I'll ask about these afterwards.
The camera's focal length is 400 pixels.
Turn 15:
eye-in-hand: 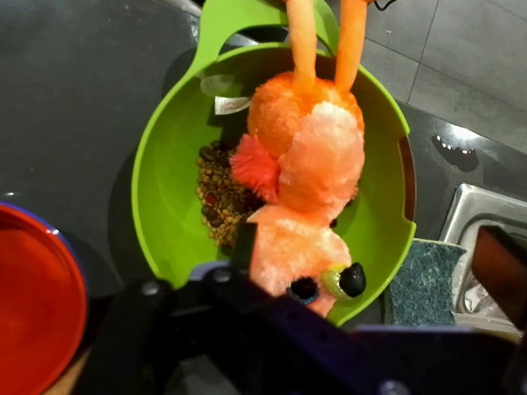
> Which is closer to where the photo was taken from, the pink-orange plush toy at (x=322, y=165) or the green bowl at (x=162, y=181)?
the pink-orange plush toy
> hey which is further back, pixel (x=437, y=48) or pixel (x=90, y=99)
pixel (x=437, y=48)
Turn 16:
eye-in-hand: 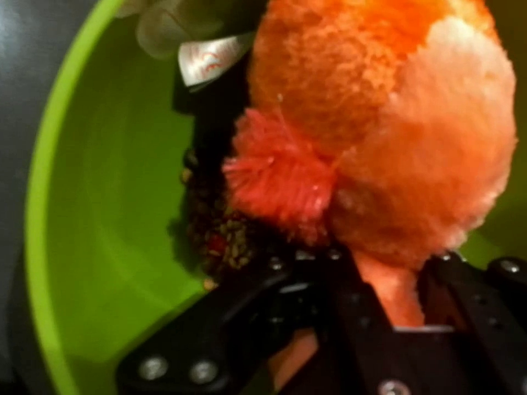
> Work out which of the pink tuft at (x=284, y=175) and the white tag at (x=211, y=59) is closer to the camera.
the pink tuft
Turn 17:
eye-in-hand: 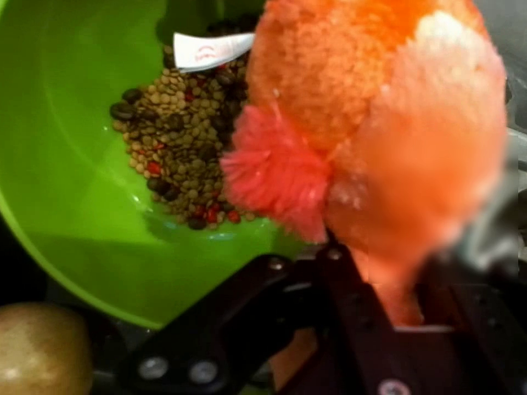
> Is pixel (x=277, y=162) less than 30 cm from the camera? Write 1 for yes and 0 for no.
1
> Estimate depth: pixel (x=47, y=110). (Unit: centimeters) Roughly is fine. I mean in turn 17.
19 cm
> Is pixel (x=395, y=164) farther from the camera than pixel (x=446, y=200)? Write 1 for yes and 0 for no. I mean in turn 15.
0
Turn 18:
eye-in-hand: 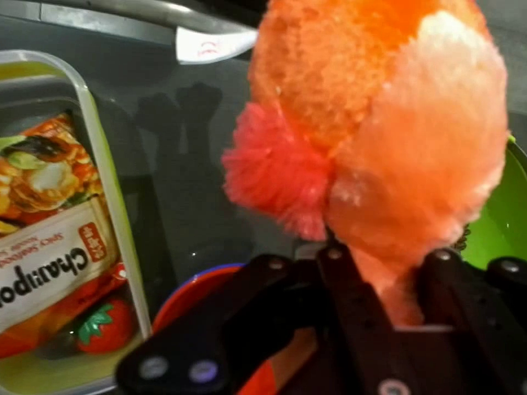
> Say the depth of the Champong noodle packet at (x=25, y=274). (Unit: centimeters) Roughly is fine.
27 cm
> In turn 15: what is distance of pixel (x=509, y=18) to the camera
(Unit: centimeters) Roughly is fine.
140 cm
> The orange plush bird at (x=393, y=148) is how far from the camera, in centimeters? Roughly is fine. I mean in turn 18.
11 cm
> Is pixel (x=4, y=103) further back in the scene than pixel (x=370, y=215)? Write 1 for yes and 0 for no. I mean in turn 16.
1
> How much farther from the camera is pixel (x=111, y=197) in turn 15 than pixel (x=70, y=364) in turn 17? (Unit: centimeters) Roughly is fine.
10 cm
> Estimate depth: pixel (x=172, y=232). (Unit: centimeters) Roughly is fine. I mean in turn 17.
24 cm
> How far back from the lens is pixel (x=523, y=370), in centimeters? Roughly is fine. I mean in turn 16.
7 cm
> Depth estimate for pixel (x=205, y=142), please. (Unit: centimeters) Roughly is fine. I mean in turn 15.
31 cm
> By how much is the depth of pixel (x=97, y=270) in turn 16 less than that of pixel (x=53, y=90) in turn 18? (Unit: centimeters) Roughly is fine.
20 cm
